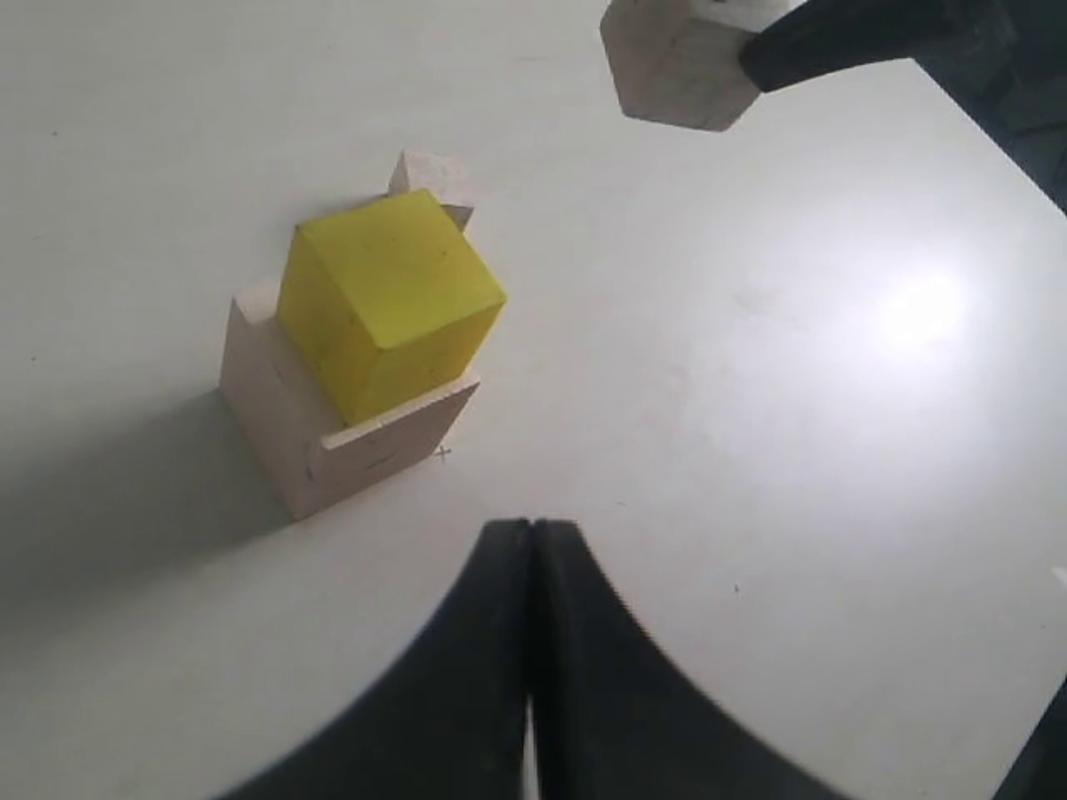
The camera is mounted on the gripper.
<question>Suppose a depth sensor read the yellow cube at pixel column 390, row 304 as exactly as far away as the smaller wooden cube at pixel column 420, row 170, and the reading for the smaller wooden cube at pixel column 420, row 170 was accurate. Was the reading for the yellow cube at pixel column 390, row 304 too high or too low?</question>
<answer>Too high</answer>
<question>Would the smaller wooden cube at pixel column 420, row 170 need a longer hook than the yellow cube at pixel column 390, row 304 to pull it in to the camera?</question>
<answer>Yes</answer>
